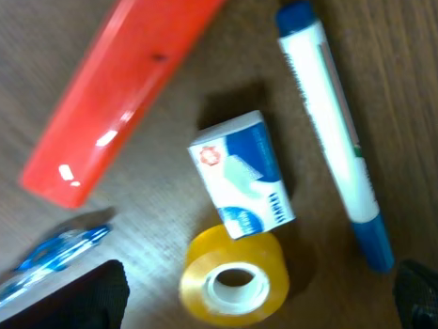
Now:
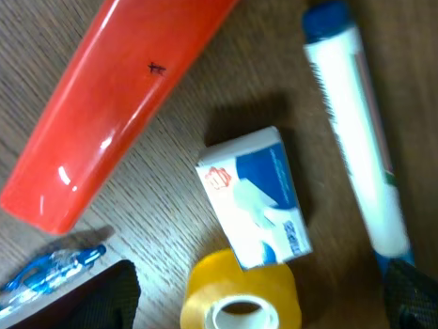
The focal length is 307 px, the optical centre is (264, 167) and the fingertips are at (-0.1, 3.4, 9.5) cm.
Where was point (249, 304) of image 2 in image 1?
[241, 271]
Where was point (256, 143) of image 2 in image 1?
[242, 124]
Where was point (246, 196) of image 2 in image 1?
[235, 171]
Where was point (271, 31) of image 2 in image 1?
[250, 27]
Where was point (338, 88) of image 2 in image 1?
[308, 74]
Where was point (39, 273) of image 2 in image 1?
[50, 252]
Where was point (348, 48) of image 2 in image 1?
[314, 40]
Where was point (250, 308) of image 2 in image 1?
[243, 278]
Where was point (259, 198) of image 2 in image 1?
[246, 172]
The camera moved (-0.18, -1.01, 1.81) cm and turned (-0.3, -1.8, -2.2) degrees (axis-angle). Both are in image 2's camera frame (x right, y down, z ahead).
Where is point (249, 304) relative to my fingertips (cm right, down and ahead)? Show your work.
Match in image 1: (241, 271)
Lens distortion: small
Corrected for the turn = (241, 271) rotated by (0.3, 1.8, 2.2) degrees = (247, 268)
Disparity in y = 268 - 304 = -36 px
Pixels from centre = 268 - 167 = 101 px
Depth = (focal length * move down - pixels from centre * move ahead) / disparity = (307 * (-1.01) - 101 * 1.81) / (-36) = (-310.07 - 182.81) / (-36) = -492.88 / (-36) = 13.7 cm
Right of the camera = (x - centre x) * depth / focal length = (249 - 264) * 13.7 / 307 = -0.7 cm
Down from the camera = (y - centre y) * depth / focal length = (304 - 167) * 13.7 / 307 = 6.1 cm
Offset = (right, down, depth) - fingertips = (-0.7, 6.1, 13.7) - (-0.1, 3.4, 9.5) = (-0.6, 2.7, 4.2) cm
Between the fingers? no
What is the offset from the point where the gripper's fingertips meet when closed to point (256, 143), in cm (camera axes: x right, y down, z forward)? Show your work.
Match in image 1: (242, 124)
Lens distortion: small
Corrected for the turn = (242, 124) rotated by (0.3, 1.8, 2.2) degrees = (253, 122)
Disparity in y = 122 - 143 = -21 px
Pixels from centre = 122 - 167 = -45 px
Depth = (focal length * move down - pixels from centre * move ahead) / disparity = (307 * (-1.01) - (-45) * 1.81) / (-21) = (-310.07 - (-81.45)) / (-21) = -228.62 / (-21) = 10.9 cm
Right of the camera = (x - centre x) * depth / focal length = (256 - 264) * 10.9 / 307 = -0.3 cm
Down from the camera = (y - centre y) * depth / focal length = (143 - 167) * 10.9 / 307 = -0.9 cm
Offset = (right, down, depth) - fingertips = (-0.3, -0.9, 10.9) - (-0.1, 3.4, 9.5) = (-0.2, -4.3, 1.4) cm
Between the fingers? no
